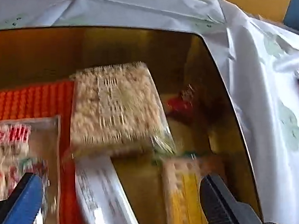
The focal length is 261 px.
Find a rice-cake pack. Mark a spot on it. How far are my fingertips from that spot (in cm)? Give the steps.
Where the fingertips would meet: pixel (120, 174), depth ≈ 13.1 cm
Rice-cake pack: pixel (119, 106), depth ≈ 21.5 cm
Ahead = object depth - fingertip depth = 21.5 - 13.1 = 8.4 cm
Right of the fingertips ≈ -0.1 cm
Down from the fingertips ≈ -3.4 cm
Distance = sqrt(ahead^2 + right^2 + down^2) = sqrt(8.4^2 + (-0.1)^2 + (-3.4)^2) = 9.1 cm
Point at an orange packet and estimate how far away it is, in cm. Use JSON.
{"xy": [5, 149], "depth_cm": 20.3}
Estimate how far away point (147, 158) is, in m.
0.214
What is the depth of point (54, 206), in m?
0.175
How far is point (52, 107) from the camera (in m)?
0.235
